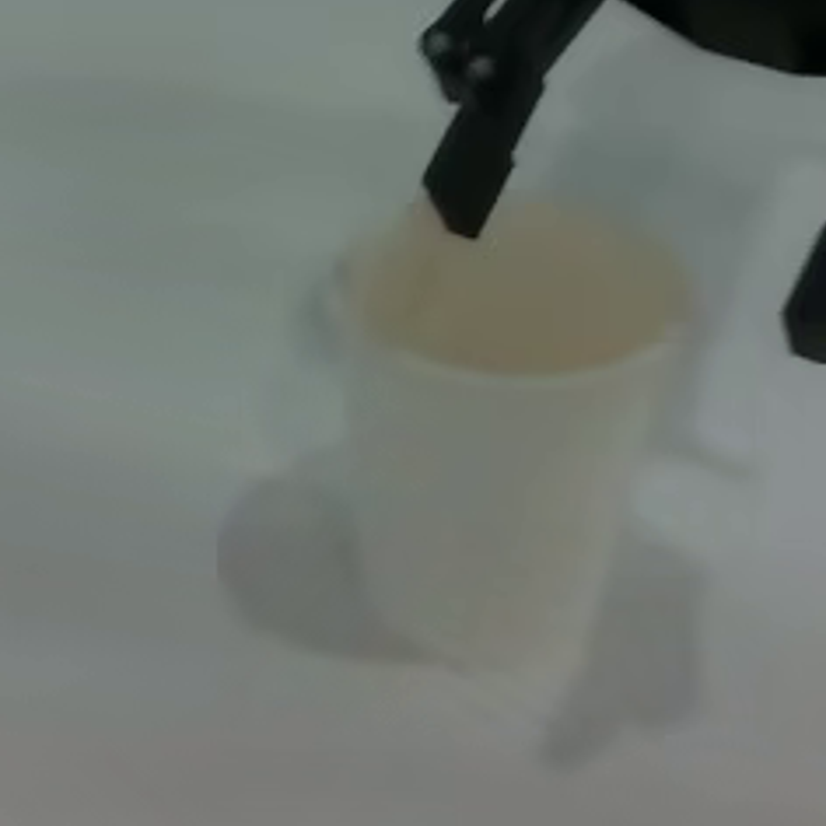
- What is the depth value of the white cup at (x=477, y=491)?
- Around 41 centimeters
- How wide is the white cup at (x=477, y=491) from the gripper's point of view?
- Around 6 centimeters
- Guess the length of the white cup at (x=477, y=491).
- Around 10 centimeters
